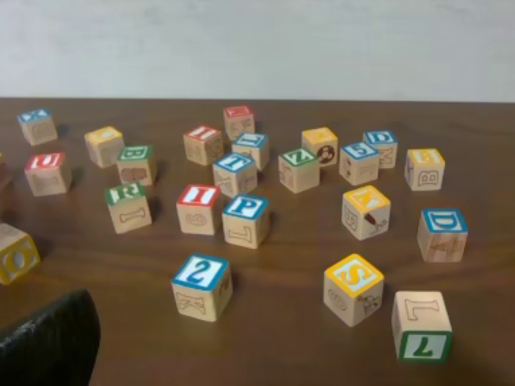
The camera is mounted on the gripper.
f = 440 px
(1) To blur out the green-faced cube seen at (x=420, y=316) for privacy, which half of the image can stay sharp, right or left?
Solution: left
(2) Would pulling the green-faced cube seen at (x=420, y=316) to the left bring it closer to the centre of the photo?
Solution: yes
